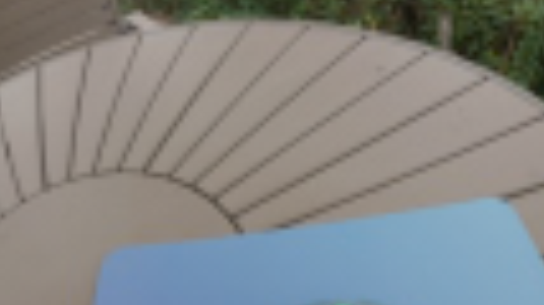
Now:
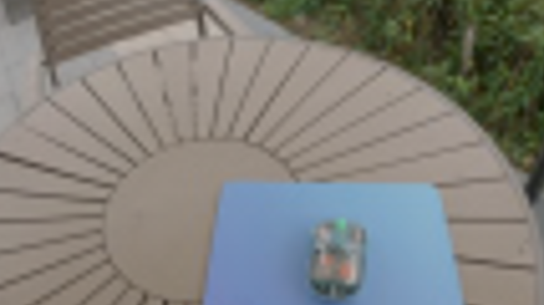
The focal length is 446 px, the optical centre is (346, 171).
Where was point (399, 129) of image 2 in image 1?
[408, 114]
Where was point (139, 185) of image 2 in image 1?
out of view
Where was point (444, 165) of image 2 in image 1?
[501, 159]
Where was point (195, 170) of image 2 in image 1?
[63, 232]
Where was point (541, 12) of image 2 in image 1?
out of view
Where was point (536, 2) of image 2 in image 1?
out of view
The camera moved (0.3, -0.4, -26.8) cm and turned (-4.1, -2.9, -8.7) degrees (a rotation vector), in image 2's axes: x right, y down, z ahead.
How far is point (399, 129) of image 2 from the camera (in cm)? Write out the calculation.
In image 1: (408, 114)
Lens distortion: small
Corrected for the turn = (408, 114) rotated by (4.1, 2.9, 8.7) degrees = (442, 93)
Shift in x = 442 - 399 = 43 px
Pixels from centre = 442 - 346 = 96 px
Depth = (focal length · move right - pixels from centre · move ahead) / shift = (446 · 0.3 - 96 · (-26.8)) / 43 = (133.8 - (-2572.8)) / 43 = 2706.6 / 43 = 62.9 cm
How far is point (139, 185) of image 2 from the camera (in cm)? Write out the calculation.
In image 1: out of view, so can't triangulate
Estimated depth ≈ 51.6 cm
